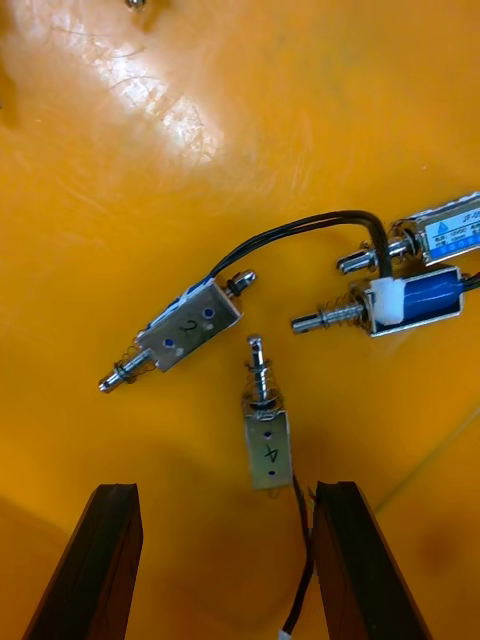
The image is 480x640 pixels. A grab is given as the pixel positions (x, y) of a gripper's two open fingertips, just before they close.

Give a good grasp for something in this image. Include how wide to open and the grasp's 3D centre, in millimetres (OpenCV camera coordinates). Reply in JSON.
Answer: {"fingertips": [[175, 240], [246, 344]], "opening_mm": 40, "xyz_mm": [-6, -5, 124]}

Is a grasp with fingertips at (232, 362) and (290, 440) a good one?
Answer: No

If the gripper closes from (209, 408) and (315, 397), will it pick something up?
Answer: Yes

